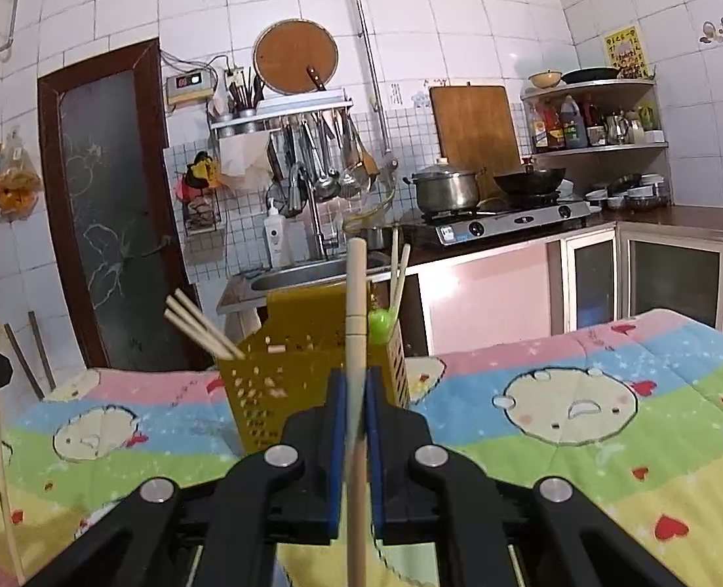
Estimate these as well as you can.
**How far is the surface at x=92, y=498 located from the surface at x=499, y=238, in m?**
They're about 1.345 metres apart.

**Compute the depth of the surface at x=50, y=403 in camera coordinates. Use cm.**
About 51.8 centimetres.

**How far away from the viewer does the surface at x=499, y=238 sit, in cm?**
134.7 centimetres from the camera.

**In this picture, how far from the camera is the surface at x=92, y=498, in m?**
It's about 0.313 metres away.

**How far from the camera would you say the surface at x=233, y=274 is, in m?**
Looks like 1.666 metres.

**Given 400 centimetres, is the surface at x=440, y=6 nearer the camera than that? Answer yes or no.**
yes

